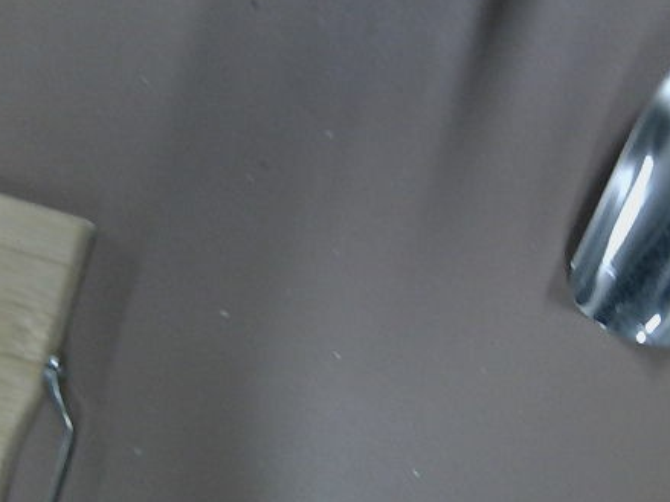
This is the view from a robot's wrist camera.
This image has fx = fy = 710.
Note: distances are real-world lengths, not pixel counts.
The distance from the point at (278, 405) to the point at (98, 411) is 8 cm.
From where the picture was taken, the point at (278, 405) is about 33 cm away.
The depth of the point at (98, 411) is 33 cm.
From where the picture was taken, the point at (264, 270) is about 33 cm away.
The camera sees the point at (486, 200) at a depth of 33 cm.
